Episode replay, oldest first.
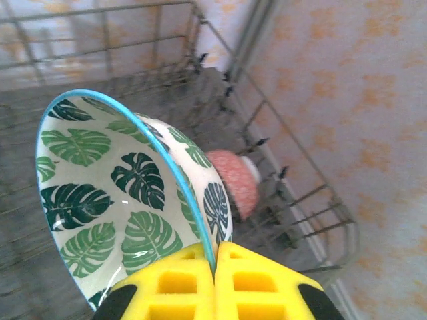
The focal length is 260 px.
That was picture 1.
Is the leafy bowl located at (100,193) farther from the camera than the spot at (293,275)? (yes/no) Yes
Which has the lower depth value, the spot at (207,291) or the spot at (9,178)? That would be the spot at (207,291).
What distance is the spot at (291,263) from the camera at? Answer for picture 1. 44.1 centimetres or so.
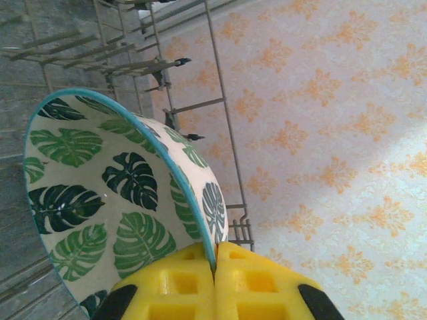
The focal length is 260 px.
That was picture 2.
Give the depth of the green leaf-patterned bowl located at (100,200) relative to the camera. That's 15.9 centimetres.
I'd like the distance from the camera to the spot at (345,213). Its depth is about 41.0 centimetres.
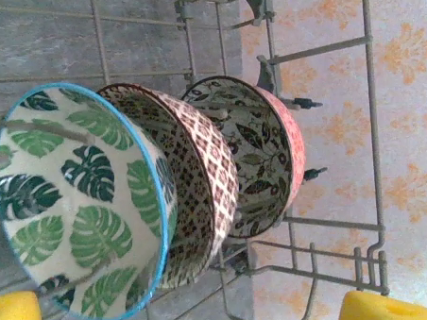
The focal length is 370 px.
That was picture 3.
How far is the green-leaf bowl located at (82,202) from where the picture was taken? The depth is 23.3 centimetres.
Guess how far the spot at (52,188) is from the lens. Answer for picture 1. I'd estimate 14.5 centimetres.
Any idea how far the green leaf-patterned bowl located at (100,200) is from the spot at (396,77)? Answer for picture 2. Close to 42.2 centimetres.
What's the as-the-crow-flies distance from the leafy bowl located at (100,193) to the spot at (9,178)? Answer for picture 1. Roughly 32.9 centimetres.
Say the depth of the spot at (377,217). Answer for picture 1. The spot at (377,217) sits about 40.9 centimetres away.
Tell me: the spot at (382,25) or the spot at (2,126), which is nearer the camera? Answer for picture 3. The closer one is the spot at (2,126).
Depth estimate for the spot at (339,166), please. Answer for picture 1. Maybe 45.2 centimetres.
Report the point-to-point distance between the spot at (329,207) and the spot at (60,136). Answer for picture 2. approx 39.8 centimetres
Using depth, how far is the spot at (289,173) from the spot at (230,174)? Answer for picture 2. I get 10.6 centimetres.
